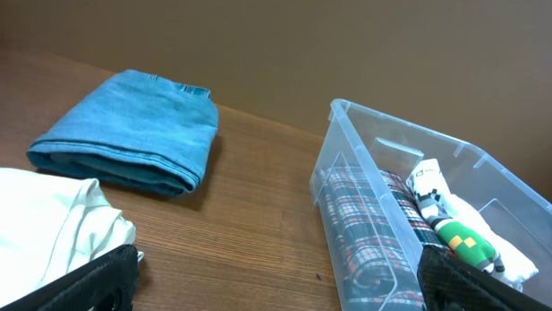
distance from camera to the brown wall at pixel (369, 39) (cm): 53
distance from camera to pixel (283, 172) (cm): 46
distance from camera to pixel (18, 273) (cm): 19
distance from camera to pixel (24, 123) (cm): 37
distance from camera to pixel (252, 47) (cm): 54
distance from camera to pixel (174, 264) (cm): 27
